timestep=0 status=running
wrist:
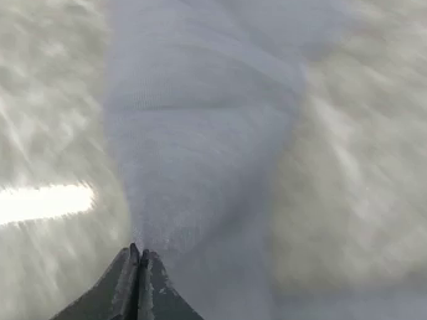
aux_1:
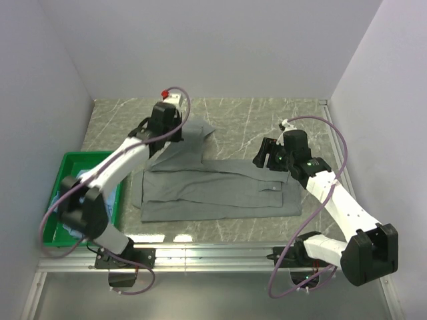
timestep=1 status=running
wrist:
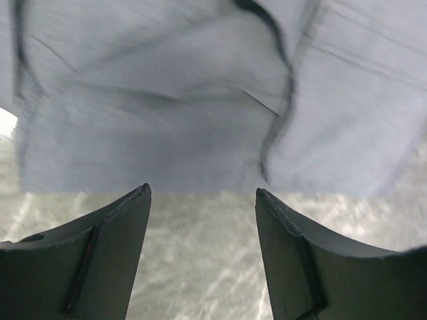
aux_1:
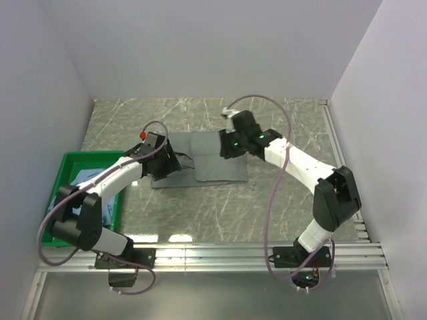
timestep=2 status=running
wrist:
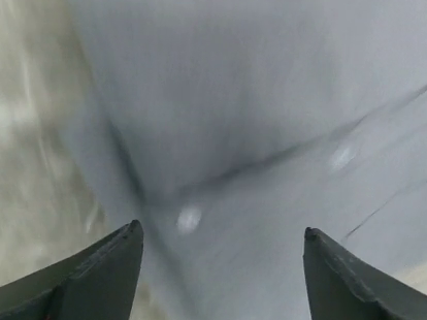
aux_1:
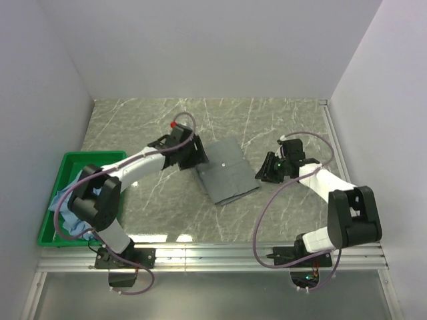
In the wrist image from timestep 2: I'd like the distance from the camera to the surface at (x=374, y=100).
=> approximately 26.5 cm
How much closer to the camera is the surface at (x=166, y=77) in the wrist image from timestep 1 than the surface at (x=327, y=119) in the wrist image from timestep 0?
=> 14.5 cm
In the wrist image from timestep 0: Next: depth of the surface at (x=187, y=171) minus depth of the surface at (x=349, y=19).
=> approximately -4.9 cm
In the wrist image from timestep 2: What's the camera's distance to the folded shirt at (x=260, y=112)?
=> approximately 23.0 cm
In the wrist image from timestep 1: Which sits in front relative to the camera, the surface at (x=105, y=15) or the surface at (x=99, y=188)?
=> the surface at (x=105, y=15)
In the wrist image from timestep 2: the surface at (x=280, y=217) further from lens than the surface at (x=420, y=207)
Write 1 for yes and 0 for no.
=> 0
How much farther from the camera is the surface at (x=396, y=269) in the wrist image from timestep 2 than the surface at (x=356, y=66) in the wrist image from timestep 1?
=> 12.6 cm
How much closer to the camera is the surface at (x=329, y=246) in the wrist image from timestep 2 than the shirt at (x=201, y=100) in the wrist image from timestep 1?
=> 8.2 cm
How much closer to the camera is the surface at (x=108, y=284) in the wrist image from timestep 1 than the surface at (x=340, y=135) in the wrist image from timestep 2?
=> 16.8 cm
